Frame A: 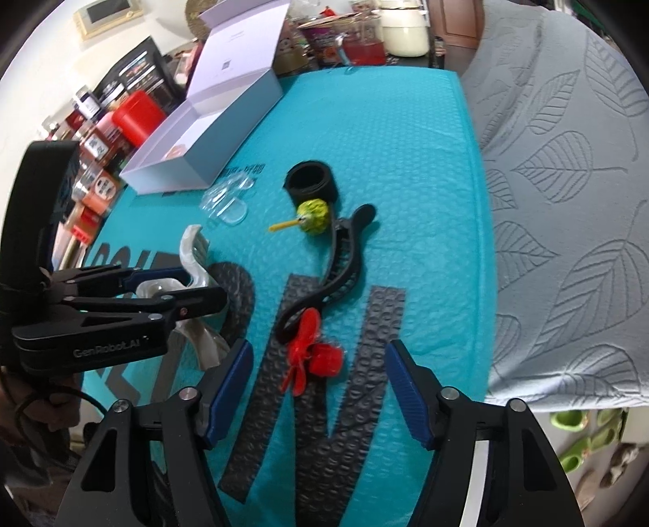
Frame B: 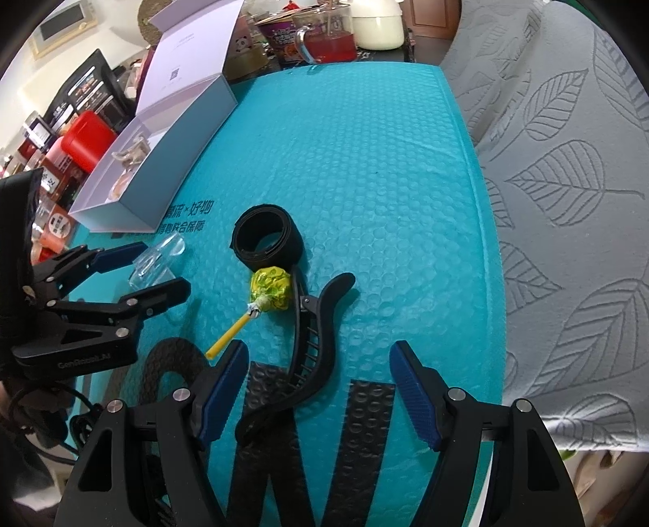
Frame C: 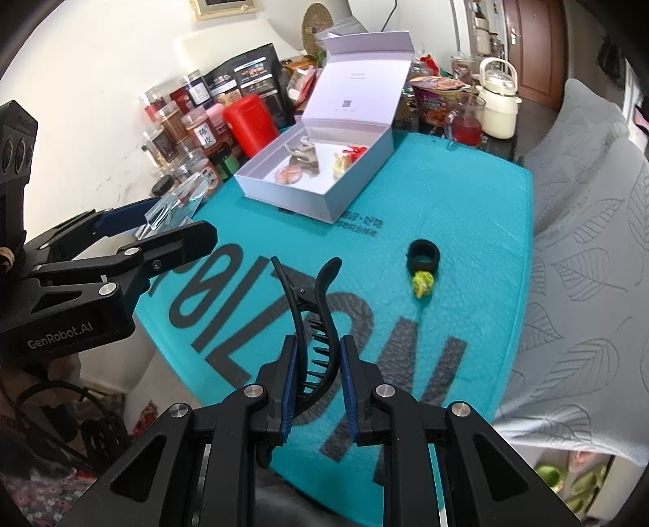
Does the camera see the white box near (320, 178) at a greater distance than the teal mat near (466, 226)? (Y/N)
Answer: Y
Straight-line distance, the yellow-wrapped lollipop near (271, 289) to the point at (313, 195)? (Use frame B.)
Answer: 8.5 centimetres
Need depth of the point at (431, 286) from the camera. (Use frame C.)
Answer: 27.3 centimetres
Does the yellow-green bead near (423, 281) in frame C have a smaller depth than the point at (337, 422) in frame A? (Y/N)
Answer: N
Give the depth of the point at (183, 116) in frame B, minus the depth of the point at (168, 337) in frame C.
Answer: -13.3 centimetres
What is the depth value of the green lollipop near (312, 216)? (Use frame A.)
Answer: 17.2 centimetres
